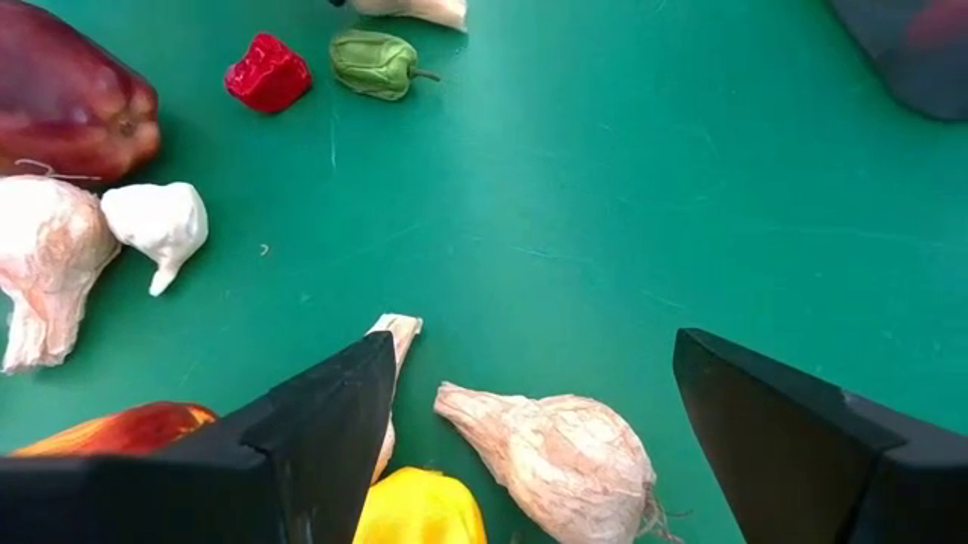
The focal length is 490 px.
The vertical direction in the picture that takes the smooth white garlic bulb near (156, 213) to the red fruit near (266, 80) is up.
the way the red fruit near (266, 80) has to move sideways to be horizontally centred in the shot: right.
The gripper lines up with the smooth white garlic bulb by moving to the left.
